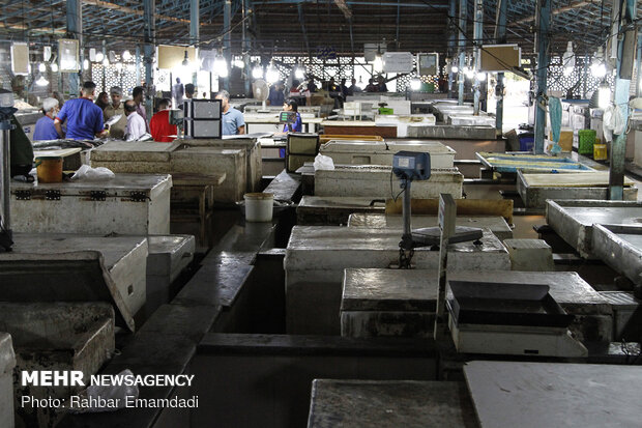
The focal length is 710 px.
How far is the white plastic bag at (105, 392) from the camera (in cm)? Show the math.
Endpoints: (71, 410), (136, 382)
Actual size: about 30.1 cm
Size in pixels = sqrt((136 - 71)^2 + (410 - 382)^2) = 71 px
Distance = focal length * actual size / size in pixels = 710 * 30.1 / 71 = 301.0 cm
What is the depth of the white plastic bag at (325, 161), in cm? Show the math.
Endpoints: (313, 164), (334, 164)
Actual size: about 21.3 cm
Size in pixels = 334 - 313 = 21 px
Distance = focal length * actual size / size in pixels = 710 * 21.3 / 21 = 720.1 cm
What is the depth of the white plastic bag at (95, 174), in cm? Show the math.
Endpoints: (71, 177), (114, 176)
Actual size: about 34.7 cm
Size in pixels = sqrt((114 - 71)^2 + (177 - 176)^2) = 43 px
Distance = focal length * actual size / size in pixels = 710 * 34.7 / 43 = 573.0 cm
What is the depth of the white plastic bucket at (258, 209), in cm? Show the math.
Endpoints: (244, 207), (273, 207)
Actual size: about 27.5 cm
Size in pixels = 273 - 244 = 29 px
Distance = focal length * actual size / size in pixels = 710 * 27.5 / 29 = 673.3 cm
